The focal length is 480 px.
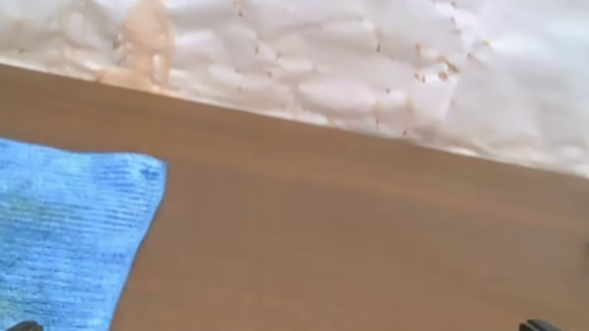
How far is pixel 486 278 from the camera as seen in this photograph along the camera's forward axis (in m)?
0.429

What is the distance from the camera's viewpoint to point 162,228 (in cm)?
38.0

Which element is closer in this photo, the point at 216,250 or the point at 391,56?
the point at 216,250

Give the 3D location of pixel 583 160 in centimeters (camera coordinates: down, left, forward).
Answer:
(-0.7, -40.4, 69.0)

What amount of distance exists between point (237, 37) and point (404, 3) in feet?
0.665

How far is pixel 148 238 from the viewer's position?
0.365 meters

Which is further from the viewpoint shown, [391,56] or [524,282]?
[391,56]

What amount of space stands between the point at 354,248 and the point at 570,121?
1.381ft

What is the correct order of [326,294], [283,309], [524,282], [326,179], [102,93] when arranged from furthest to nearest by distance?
[102,93], [326,179], [524,282], [326,294], [283,309]

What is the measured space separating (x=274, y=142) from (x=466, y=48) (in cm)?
26.7

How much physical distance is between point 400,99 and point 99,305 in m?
0.457

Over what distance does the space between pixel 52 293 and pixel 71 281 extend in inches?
0.58

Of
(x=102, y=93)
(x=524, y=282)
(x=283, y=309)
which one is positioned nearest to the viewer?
(x=283, y=309)

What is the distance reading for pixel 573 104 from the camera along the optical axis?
0.650m

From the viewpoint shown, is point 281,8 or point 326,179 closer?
point 326,179

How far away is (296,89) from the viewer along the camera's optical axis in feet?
2.024

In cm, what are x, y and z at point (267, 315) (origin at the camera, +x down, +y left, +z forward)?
(10.4, 1.9, 32.8)

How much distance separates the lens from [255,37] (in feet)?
1.921

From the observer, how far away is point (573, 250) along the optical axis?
0.509 m

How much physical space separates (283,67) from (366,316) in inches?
13.80

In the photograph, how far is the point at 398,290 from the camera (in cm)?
38.5

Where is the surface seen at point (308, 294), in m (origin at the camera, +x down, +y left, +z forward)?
(0.096, -0.010, 0.355)

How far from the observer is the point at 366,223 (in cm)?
45.7
